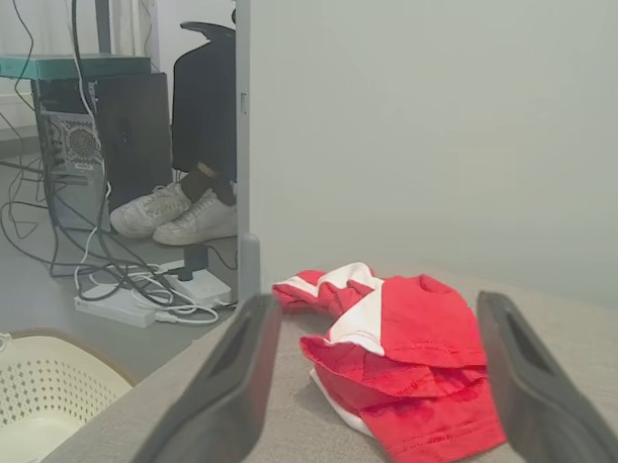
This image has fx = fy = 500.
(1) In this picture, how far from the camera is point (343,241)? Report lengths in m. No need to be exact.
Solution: Roughly 0.92 metres.
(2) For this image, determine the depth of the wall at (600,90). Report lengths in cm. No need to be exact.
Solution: It's about 66 centimetres away.
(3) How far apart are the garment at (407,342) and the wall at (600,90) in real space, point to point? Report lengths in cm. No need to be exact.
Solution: They're about 55 centimetres apart.
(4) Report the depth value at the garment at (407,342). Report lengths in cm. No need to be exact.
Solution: I'd estimate 32 centimetres.
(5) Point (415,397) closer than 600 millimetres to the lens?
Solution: yes
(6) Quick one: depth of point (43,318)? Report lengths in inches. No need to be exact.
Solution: Estimated at 49 inches.
